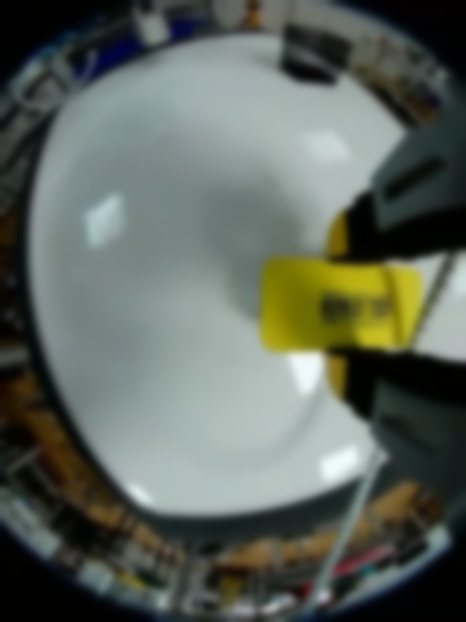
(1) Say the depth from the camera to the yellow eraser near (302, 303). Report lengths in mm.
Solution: 93 mm
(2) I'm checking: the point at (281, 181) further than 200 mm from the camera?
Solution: no
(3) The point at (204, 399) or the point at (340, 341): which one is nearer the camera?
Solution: the point at (340, 341)
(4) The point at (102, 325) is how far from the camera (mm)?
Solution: 161 mm
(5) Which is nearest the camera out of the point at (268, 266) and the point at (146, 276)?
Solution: the point at (268, 266)
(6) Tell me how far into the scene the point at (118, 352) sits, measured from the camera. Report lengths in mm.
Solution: 161 mm
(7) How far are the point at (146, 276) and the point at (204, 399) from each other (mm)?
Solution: 114 mm
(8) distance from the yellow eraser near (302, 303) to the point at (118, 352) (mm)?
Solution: 160 mm
